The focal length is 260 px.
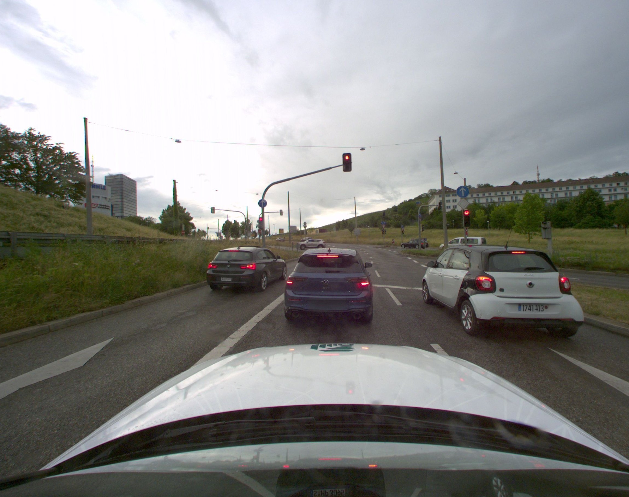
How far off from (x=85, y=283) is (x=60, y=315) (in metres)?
1.25

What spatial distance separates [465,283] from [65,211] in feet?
131

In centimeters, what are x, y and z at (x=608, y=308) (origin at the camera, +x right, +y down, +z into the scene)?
(628, 127, 532)

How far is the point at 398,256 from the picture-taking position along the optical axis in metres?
25.1

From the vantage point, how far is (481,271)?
4209 mm

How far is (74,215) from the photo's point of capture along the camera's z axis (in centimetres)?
3072

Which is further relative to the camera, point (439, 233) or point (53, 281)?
point (439, 233)

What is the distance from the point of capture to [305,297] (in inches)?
188

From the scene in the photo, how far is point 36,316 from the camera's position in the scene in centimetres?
503

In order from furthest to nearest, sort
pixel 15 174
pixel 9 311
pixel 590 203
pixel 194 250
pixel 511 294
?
pixel 590 203, pixel 15 174, pixel 194 250, pixel 9 311, pixel 511 294

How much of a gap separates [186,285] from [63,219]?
90.6ft

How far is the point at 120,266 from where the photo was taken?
282 inches

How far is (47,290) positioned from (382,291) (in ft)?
26.4

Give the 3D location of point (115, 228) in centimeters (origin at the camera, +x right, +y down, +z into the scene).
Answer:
(-2351, -244, 3287)

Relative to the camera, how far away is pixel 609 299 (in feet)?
21.7

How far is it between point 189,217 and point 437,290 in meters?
78.8

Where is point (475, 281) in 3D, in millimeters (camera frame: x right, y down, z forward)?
(2736, 541, 4332)

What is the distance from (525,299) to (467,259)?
1.06 meters

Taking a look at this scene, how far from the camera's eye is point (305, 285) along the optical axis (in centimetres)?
488

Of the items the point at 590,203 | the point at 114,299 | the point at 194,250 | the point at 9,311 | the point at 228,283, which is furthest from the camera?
the point at 590,203

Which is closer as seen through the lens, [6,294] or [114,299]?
[6,294]

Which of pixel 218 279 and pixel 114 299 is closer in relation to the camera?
pixel 114 299

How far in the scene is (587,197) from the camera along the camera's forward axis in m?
66.4
